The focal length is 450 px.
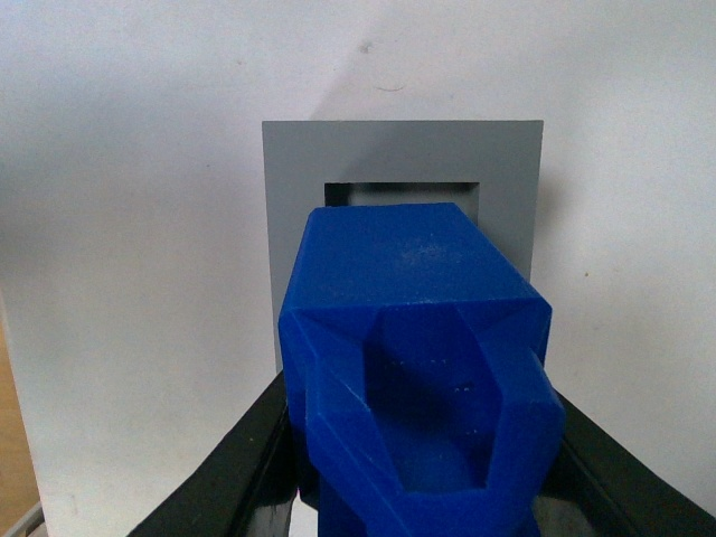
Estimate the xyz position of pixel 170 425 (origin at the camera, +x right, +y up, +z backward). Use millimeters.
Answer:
(-106, -86, -251)

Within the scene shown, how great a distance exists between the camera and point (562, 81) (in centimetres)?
21.8

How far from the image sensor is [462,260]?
0.088 m

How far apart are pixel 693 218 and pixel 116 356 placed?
0.319 m

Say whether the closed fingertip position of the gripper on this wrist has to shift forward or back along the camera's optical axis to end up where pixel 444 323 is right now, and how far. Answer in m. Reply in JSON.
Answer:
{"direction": "back", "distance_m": 0.028}

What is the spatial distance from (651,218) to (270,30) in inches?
8.56

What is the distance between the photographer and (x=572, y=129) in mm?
223

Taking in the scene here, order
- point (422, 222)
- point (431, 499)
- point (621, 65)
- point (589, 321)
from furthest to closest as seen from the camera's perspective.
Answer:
1. point (589, 321)
2. point (621, 65)
3. point (422, 222)
4. point (431, 499)

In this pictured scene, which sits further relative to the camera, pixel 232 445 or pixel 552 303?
pixel 552 303

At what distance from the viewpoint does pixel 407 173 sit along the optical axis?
14.5cm

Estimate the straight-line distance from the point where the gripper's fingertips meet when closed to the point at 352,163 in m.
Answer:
0.073

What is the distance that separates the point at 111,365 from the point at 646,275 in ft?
0.973

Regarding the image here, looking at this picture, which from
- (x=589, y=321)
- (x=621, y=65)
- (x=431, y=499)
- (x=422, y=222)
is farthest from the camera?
(x=589, y=321)

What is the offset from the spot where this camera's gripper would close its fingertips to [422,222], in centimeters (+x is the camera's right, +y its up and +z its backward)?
(0.8, 3.6, -1.2)

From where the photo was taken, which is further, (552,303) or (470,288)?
(552,303)

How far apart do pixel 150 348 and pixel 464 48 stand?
224 millimetres

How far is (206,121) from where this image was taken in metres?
0.218

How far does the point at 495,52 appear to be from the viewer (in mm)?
215

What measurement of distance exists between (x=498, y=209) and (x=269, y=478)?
4.52 inches

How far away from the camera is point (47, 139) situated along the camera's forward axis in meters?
0.217

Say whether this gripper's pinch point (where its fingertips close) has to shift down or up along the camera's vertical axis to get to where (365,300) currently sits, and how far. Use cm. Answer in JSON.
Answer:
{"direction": "up", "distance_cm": 1.8}

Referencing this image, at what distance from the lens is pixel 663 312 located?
24.7 cm

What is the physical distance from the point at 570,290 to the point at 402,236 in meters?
0.177

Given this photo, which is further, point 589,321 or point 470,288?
point 589,321

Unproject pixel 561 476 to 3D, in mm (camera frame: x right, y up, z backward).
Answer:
(34, -34, -74)

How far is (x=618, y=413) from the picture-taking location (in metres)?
0.259

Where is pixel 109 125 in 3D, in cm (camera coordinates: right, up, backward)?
(-12.2, 7.3, -21.7)
